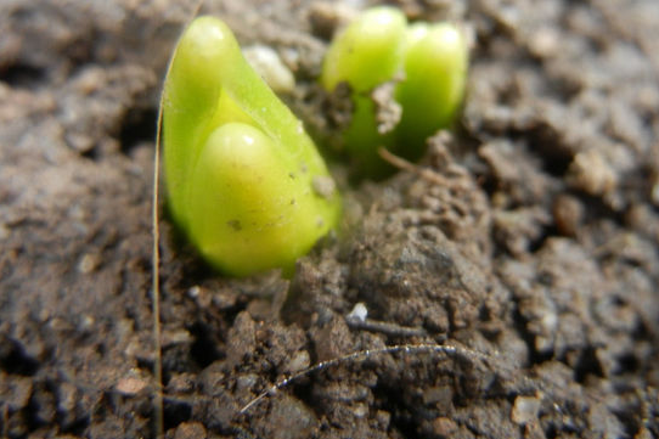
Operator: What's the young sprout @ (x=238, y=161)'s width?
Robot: ~11 mm
